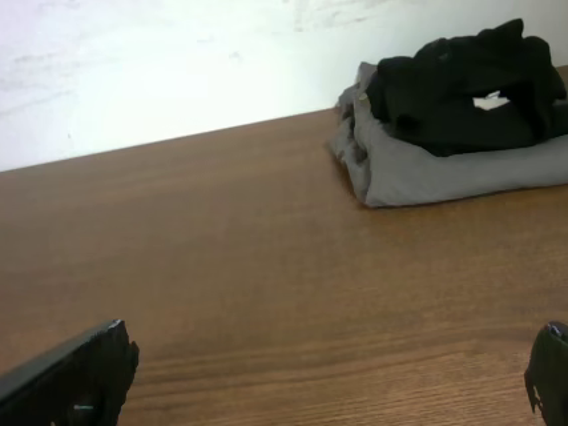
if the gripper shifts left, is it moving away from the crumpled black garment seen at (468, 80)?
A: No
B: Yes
B
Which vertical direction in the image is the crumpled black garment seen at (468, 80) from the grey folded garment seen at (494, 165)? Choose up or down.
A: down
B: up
B
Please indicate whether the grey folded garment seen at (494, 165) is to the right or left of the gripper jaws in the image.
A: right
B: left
A
